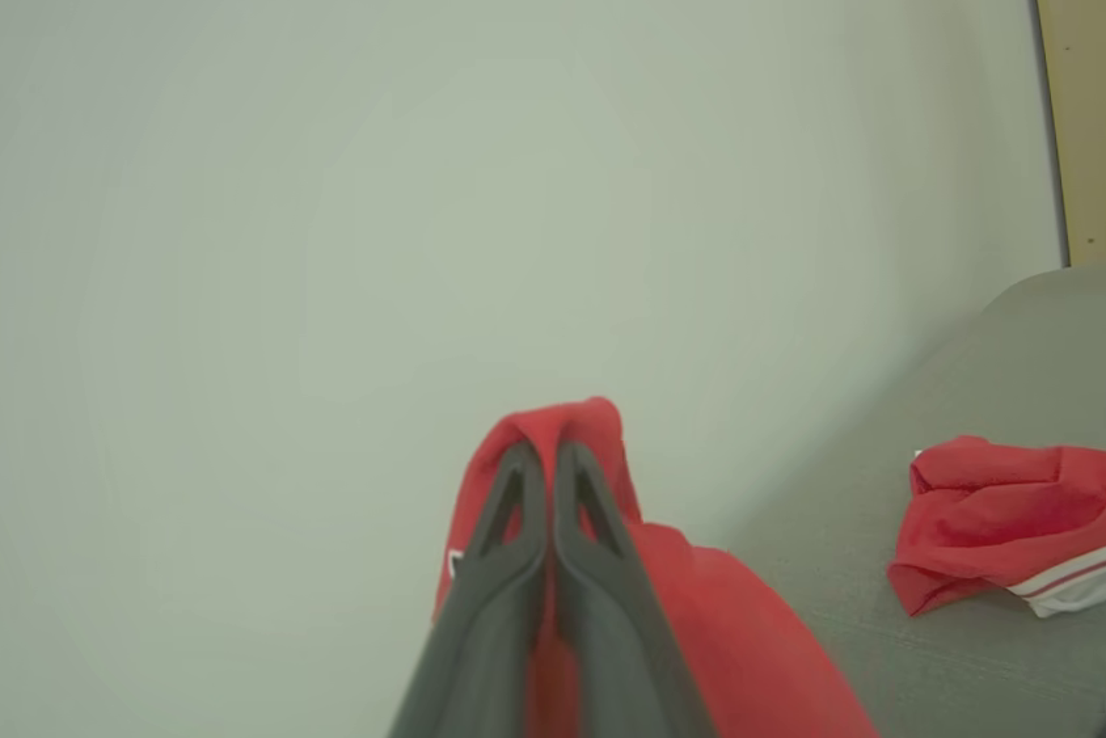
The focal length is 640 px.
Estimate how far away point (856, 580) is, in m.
0.540
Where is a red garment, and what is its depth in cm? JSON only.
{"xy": [1028, 521], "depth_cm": 44.5}
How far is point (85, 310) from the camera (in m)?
0.423
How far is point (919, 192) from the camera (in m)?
1.108
